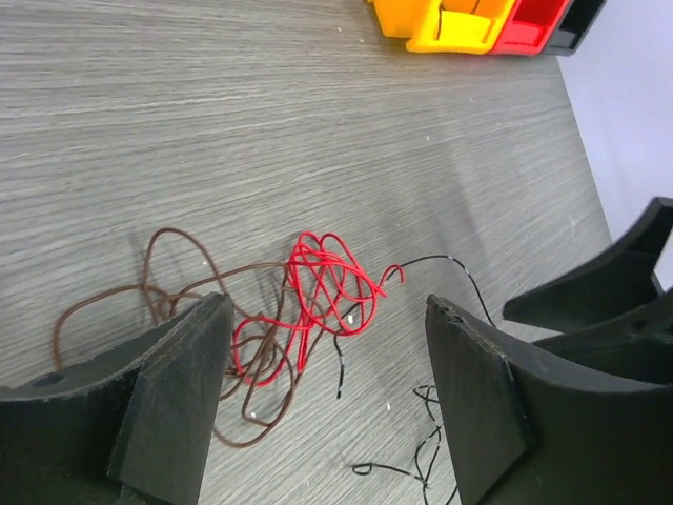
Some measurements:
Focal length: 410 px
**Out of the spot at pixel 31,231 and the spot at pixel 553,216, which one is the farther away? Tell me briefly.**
The spot at pixel 553,216, it's more distant.

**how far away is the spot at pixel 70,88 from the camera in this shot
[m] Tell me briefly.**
The depth is 0.173 meters.

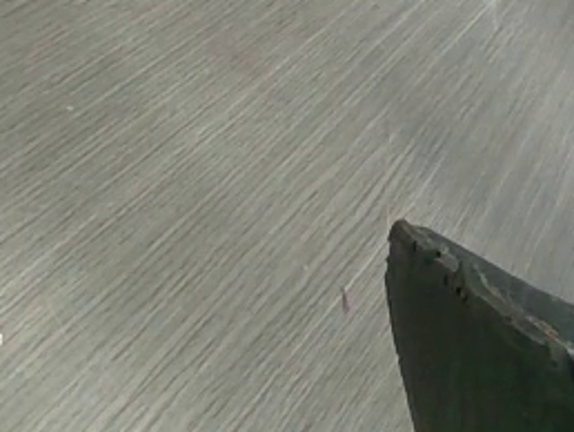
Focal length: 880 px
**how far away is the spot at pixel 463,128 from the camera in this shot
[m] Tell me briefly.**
The depth is 0.459 meters.

